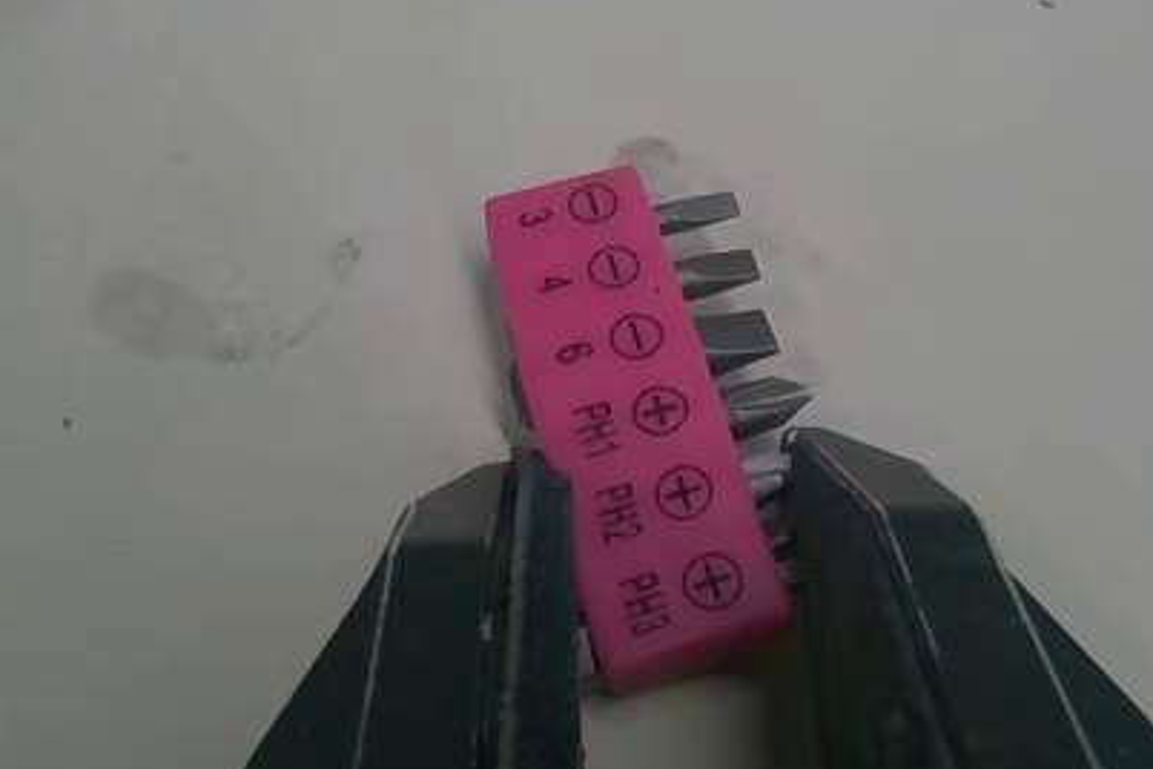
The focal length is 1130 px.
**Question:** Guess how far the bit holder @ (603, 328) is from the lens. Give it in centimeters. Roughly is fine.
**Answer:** It's roughly 10 cm from the lens.

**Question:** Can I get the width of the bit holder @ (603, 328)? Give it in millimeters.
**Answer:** 16 mm

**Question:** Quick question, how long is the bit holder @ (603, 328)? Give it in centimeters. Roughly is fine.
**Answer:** It comes to about 5 cm.

